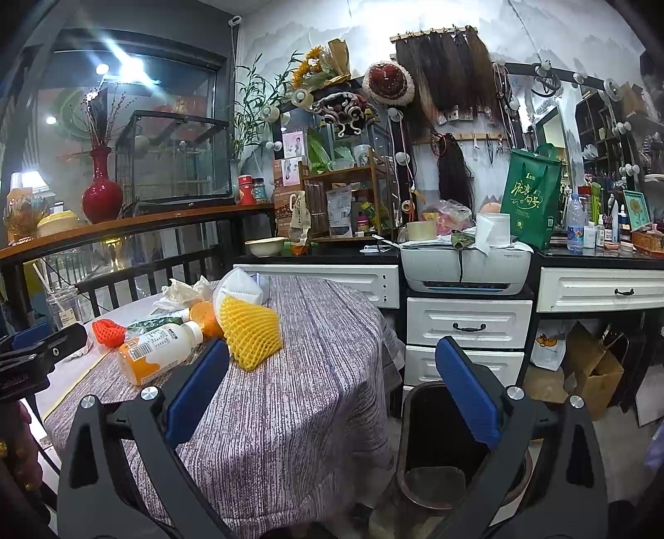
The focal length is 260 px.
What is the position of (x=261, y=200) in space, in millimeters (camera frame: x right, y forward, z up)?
(-409, 1387, 394)

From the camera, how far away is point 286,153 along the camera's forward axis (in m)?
1.276

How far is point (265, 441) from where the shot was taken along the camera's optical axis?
0.606ft

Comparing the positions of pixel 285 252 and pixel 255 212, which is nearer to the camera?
pixel 285 252

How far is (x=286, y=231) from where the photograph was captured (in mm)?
1332

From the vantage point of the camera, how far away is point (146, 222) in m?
0.791

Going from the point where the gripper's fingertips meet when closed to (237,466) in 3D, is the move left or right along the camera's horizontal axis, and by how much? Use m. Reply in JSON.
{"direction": "left", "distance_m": 0.084}

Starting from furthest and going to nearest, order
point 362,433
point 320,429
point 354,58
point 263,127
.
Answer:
point 263,127
point 354,58
point 362,433
point 320,429

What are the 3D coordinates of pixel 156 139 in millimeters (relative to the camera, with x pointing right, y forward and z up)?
(-1009, 1061, 738)

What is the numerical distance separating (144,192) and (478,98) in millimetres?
1576

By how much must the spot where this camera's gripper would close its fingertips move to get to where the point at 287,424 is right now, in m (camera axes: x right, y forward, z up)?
(-0.045, 0.078, -0.111)

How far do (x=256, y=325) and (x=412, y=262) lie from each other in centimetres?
55.7

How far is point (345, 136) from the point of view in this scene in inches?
44.65

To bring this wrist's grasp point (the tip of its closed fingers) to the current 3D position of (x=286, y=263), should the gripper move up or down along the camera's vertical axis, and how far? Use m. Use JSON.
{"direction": "up", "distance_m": 0.059}

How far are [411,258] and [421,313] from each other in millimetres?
194

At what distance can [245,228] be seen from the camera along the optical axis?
66.92 inches

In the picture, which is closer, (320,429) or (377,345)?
(320,429)

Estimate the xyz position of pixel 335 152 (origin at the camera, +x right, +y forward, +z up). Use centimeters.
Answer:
(0.9, 119.4, 58.7)

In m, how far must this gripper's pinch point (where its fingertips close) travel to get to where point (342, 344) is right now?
0.245

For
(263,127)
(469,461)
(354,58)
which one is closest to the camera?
(469,461)

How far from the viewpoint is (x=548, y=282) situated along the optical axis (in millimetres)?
585

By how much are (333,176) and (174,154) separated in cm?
104.0

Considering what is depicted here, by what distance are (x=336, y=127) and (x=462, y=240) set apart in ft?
2.788

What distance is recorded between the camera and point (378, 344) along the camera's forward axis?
0.357m

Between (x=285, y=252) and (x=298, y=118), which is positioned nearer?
(x=285, y=252)

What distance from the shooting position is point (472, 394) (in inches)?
2.83

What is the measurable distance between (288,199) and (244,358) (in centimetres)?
109.2
